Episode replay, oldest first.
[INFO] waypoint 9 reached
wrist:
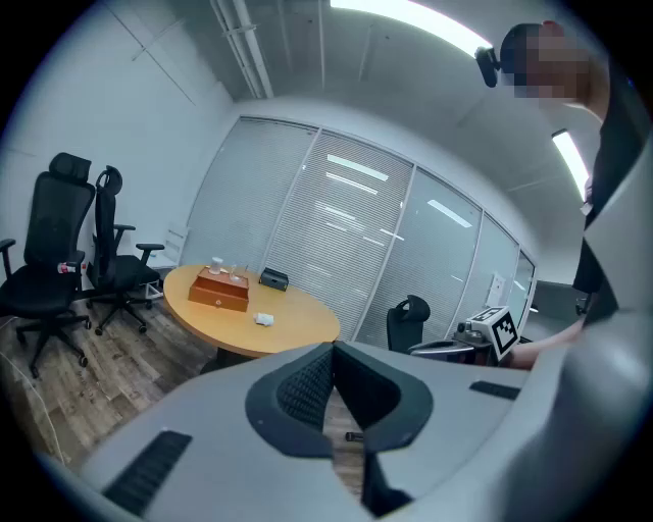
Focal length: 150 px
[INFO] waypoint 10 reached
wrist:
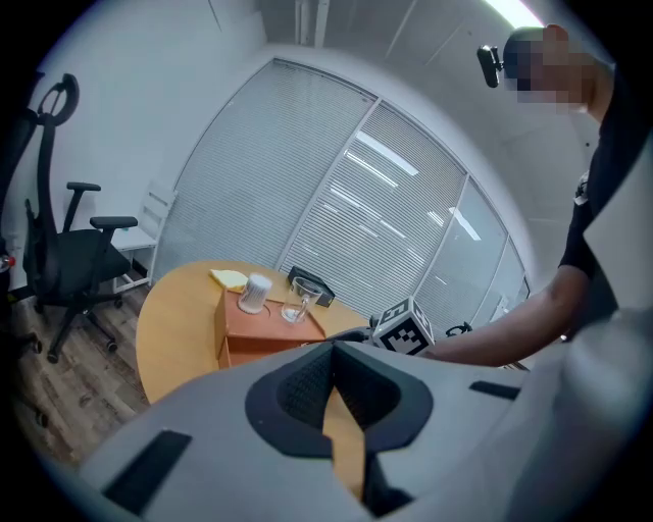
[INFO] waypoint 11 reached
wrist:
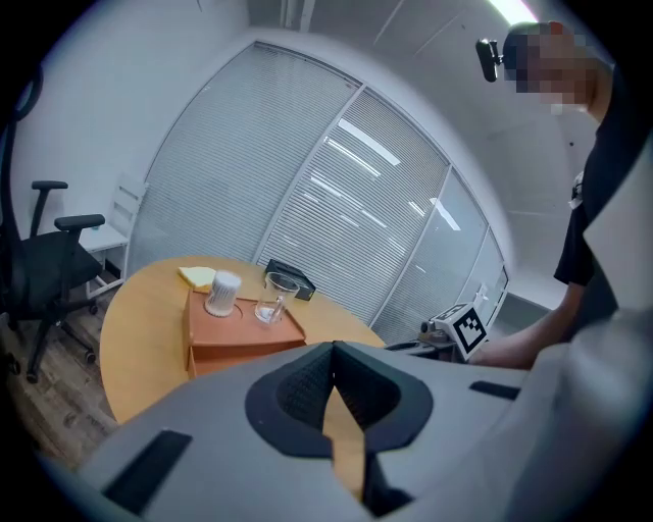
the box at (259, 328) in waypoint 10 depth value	0.9 ft.
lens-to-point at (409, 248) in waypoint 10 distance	3.7 ft.
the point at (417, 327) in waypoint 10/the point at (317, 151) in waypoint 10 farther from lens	The point at (317, 151) in waypoint 10.
